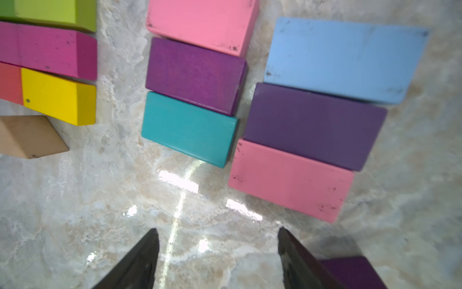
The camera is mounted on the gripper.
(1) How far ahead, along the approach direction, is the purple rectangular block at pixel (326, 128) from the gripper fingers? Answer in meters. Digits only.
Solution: 0.012
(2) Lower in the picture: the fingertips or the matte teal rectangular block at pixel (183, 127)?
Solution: The fingertips
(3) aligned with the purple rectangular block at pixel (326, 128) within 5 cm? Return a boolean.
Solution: False
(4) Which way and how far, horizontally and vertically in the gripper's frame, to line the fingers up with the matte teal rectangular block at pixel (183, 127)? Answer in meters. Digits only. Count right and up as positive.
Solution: -0.024, 0.052
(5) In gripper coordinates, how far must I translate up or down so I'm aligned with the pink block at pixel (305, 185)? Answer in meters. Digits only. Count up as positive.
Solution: 0.031
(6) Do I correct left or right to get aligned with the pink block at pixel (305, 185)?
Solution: right
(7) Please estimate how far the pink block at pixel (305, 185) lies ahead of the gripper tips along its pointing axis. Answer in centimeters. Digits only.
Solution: 0.6
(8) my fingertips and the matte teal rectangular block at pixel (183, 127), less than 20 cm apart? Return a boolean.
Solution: True
